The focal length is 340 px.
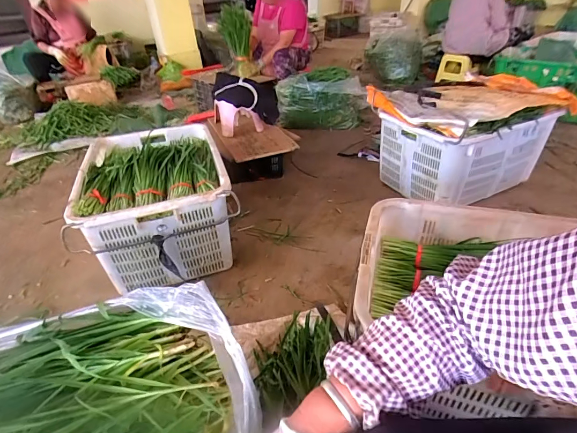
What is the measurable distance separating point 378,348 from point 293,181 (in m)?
1.559

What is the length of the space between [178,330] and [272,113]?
57.61 inches

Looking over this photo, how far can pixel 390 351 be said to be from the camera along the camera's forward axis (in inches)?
14.52

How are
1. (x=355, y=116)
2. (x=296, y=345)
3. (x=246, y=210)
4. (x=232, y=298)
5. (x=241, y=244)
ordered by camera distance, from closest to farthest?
(x=296, y=345), (x=232, y=298), (x=241, y=244), (x=246, y=210), (x=355, y=116)

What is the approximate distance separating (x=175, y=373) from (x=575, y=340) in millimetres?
487

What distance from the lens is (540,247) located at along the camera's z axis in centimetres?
28.1

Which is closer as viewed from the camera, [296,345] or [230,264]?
[296,345]

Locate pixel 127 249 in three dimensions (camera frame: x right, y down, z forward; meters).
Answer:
(-0.493, 0.101, 1.047)

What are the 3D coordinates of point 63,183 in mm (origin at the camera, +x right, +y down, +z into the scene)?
(-1343, -197, 2044)

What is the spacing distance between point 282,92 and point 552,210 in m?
1.726

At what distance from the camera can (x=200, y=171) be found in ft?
3.910

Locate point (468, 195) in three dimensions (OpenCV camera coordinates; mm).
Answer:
(789, -91, 1501)

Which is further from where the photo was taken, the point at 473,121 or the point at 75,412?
the point at 473,121

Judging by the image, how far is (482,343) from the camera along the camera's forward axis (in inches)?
12.41

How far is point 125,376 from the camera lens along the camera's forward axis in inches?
19.01

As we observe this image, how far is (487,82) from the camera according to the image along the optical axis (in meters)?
1.793

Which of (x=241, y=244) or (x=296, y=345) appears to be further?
(x=241, y=244)

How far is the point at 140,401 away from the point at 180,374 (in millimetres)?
71

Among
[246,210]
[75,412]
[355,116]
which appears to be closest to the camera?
[75,412]

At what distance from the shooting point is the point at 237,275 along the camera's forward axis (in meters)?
1.231

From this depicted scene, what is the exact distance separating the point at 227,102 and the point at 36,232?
1.059 m

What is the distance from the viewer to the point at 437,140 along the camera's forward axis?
52.45 inches

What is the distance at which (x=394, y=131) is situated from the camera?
5.103 feet
